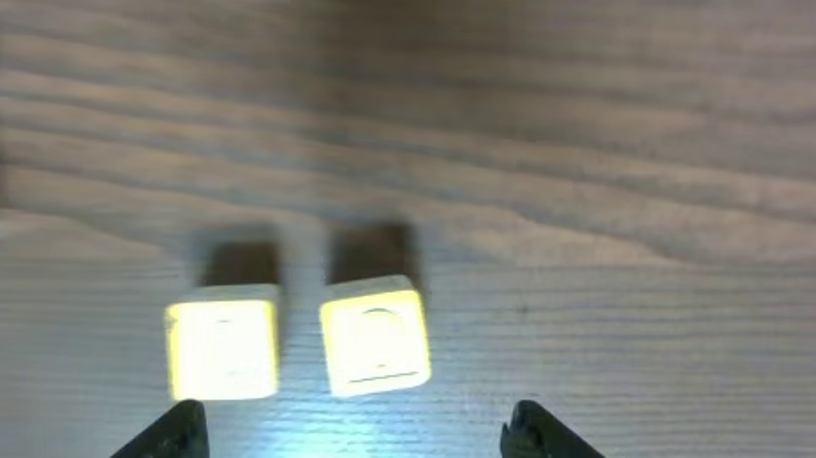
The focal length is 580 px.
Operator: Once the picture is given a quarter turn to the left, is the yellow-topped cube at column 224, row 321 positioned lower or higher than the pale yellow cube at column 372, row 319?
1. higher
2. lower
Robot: 2
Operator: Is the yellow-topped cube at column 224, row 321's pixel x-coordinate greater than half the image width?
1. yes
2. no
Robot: 2
